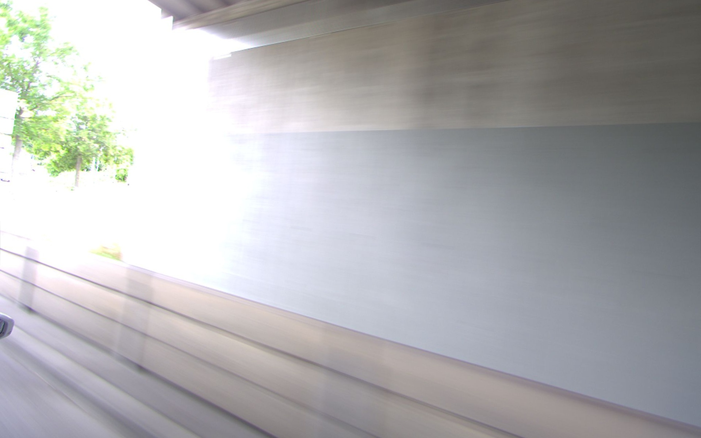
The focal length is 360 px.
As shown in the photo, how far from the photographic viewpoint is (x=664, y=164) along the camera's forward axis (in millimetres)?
3251

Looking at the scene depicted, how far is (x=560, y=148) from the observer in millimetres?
3667

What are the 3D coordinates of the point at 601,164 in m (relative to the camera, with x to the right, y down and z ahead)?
(2.41, -0.60, 3.48)

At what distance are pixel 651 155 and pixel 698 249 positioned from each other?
87cm

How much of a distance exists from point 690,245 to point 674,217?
0.83 feet

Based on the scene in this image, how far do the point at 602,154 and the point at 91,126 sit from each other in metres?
33.9

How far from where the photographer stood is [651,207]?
3280 mm

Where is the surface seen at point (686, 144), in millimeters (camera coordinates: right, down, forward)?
(2969, -721, 3195)

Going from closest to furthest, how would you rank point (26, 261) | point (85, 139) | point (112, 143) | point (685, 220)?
point (685, 220), point (26, 261), point (85, 139), point (112, 143)

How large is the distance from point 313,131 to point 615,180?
3.66 meters

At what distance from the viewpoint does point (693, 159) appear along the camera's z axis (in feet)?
10.4

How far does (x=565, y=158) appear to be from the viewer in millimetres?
3636

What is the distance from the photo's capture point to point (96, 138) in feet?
105

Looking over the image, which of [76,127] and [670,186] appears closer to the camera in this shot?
[670,186]

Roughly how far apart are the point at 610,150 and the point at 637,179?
351mm

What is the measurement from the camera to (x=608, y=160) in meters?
3.46

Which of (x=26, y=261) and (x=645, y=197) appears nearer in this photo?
(x=645, y=197)

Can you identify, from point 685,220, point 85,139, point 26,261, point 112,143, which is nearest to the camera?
point 685,220

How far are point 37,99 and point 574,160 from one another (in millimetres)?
24099

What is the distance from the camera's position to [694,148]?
10.3 feet

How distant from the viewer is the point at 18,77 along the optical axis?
60.2 ft

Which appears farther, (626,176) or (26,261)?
(26,261)

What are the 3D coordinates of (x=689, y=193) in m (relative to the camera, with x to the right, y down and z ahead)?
(2.95, -0.30, 3.15)
